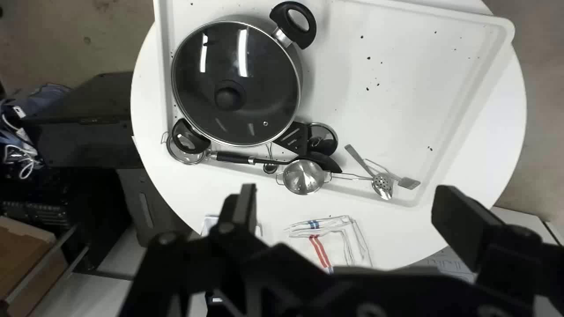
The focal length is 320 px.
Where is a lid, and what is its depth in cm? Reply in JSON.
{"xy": [235, 84], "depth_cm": 56.1}
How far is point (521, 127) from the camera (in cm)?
65.3
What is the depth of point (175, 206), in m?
0.984
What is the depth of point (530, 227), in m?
1.498
